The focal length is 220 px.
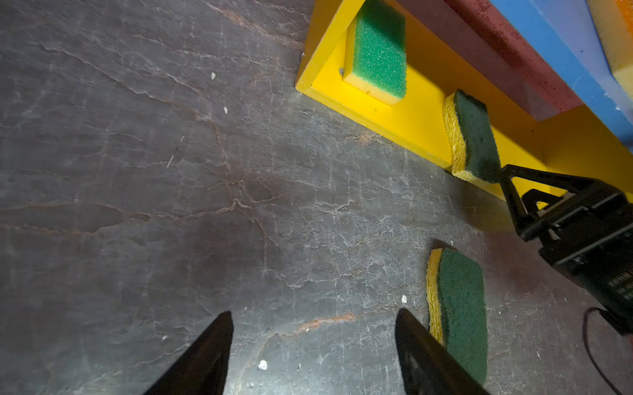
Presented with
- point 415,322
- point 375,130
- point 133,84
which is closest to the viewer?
point 415,322

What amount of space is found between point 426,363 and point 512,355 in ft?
1.089

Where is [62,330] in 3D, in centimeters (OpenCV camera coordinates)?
(-13.3, 6.7, 11.8)

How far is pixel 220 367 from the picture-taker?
0.084m

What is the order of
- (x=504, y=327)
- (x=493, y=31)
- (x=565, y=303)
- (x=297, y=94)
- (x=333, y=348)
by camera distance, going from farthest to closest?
1. (x=493, y=31)
2. (x=565, y=303)
3. (x=504, y=327)
4. (x=297, y=94)
5. (x=333, y=348)

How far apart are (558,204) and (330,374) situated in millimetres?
238

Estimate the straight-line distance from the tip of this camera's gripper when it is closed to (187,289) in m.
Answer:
0.097

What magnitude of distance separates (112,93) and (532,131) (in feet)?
2.041

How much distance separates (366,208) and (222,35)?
19.8 centimetres

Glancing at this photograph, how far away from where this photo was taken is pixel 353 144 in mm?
237

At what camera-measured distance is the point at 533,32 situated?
5.47 inches

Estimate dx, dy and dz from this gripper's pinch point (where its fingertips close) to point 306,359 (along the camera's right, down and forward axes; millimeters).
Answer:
(-6, 67, 74)

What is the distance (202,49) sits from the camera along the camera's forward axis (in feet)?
0.606

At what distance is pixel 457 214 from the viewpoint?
0.292m

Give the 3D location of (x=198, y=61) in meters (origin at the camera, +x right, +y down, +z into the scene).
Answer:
(-0.094, -0.103, 0.181)

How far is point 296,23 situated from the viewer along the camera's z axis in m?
0.236

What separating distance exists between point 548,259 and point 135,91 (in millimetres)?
353

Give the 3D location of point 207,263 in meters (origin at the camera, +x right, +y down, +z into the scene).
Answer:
(-0.073, 0.044, 0.154)

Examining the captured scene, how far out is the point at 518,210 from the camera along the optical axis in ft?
0.717

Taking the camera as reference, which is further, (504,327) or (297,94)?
(504,327)

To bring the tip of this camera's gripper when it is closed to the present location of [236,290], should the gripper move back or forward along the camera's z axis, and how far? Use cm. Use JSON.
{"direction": "forward", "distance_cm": 6.3}

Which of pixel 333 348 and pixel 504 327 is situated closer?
pixel 333 348

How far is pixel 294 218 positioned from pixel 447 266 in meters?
0.169

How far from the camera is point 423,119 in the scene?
11.10 inches

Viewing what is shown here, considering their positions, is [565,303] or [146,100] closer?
[146,100]

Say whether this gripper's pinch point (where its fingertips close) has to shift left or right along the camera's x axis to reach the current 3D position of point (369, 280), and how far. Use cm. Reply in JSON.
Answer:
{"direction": "right", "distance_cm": 5.1}

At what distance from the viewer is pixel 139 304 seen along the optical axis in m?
0.134
